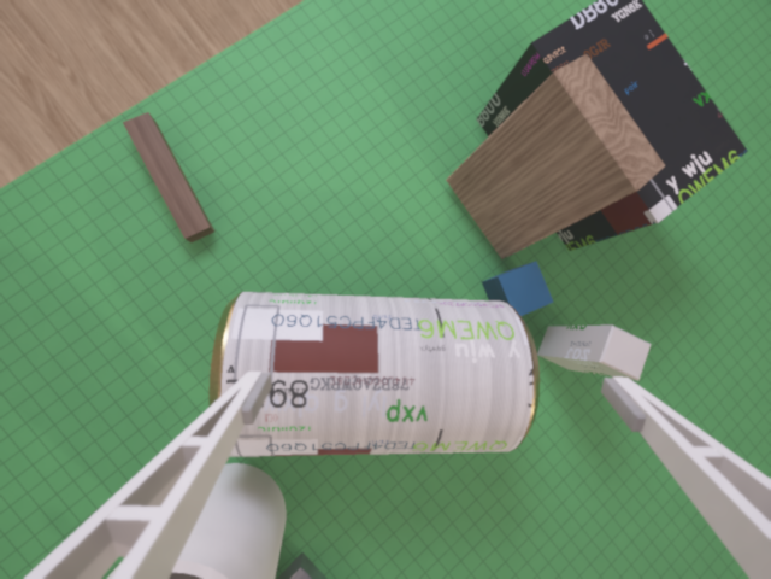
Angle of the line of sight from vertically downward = 10 degrees
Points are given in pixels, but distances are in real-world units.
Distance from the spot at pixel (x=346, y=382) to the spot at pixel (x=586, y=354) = 4 inches
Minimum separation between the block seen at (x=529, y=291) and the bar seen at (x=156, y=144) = 6 inches
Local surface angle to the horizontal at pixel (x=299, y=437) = 39 degrees
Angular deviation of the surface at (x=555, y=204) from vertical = 15 degrees
